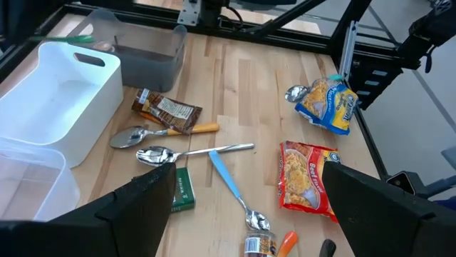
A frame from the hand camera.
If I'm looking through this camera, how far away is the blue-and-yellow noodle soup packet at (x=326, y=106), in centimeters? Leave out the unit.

47.3

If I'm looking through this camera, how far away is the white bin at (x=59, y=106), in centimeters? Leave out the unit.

41.2

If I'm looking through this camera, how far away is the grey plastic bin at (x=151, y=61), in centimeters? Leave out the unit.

43.2

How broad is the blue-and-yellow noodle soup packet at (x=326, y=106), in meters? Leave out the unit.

0.103

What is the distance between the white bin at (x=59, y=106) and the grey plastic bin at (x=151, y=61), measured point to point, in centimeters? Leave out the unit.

18.3

